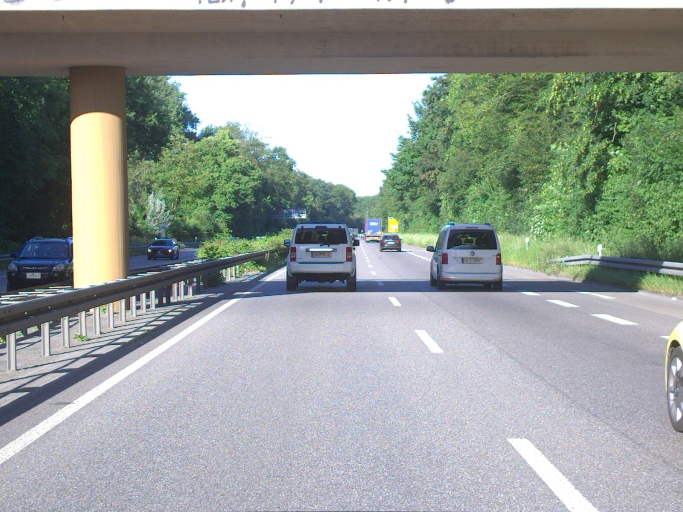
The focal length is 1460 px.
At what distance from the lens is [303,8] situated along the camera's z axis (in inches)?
1015

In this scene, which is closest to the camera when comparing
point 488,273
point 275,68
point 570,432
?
point 570,432

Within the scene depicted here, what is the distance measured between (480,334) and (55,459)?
494 inches

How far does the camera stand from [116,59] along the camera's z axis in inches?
1082

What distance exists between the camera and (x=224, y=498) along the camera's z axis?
27.5ft

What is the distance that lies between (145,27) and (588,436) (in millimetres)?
17970

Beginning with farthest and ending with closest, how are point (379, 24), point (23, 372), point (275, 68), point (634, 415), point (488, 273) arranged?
1. point (488, 273)
2. point (275, 68)
3. point (379, 24)
4. point (23, 372)
5. point (634, 415)

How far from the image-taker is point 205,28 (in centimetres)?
2736

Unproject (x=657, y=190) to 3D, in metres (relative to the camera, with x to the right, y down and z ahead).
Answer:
(11.34, -2.34, 52.60)

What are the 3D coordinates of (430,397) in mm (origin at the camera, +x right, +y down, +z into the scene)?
(818, 1296, 13540)

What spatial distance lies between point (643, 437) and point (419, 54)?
17.7 meters

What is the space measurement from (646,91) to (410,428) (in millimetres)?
50198

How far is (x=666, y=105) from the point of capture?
5899 cm

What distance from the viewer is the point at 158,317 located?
84.5ft

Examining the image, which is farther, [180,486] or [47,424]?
[47,424]

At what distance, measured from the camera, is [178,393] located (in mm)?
13649

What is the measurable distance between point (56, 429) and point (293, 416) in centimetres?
200

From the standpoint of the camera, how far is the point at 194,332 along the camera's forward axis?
71.5ft

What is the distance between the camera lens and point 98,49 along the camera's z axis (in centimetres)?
2733

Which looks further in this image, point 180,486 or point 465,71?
point 465,71

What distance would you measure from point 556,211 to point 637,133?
72.2 feet

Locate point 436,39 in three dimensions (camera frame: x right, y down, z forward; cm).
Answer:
(182, -411, 2784)

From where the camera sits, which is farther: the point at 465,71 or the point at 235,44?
the point at 465,71
